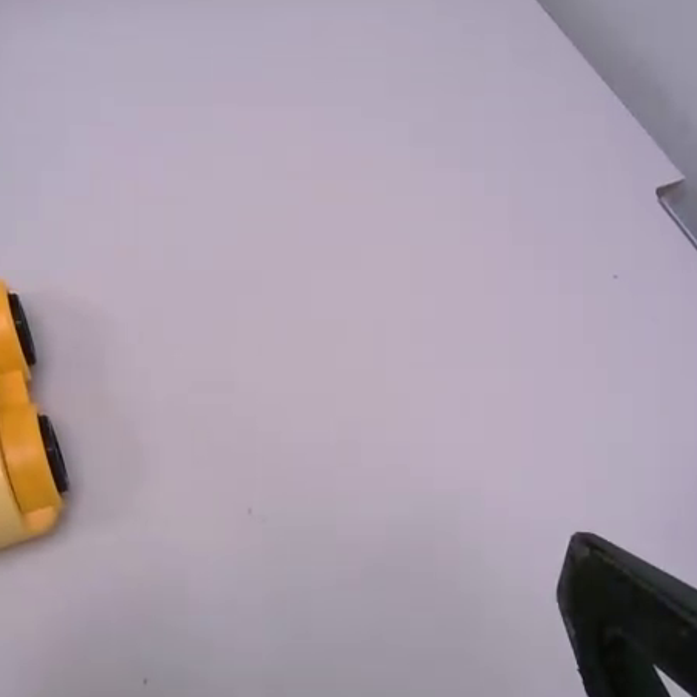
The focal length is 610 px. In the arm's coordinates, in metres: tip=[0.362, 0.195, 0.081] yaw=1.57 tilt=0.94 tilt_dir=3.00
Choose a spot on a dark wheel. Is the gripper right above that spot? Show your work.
Dark wheel: at (57, 468)
Spot straight below the gripper: (201, 618)
Offset right in the picture ≈ -0.049 m
Offset up in the picture ≈ 0.042 m
Picture right, in the arm's axes = (cos(yaw), sin(yaw)) = (cos(1.57), sin(1.57)) = (0.001, 1.000)
Picture up, in the arm's axes = (-sin(yaw), cos(yaw)) = (-1.000, 0.001)
Move = offset right × picture right + offset up × picture up = -0.049 × (0.001, 1.000) + 0.042 × (-1.000, 0.001) = (-0.042, -0.049) m
Goal = tip + move = (0.362, 0.195) + (-0.042, -0.049) = (0.320, 0.146) m
Length of the move = √((-0.042)² + (-0.049)²) = 0.065 m
Lined up (within 0.02 m)? 0.065 ≥ 0.02, so no
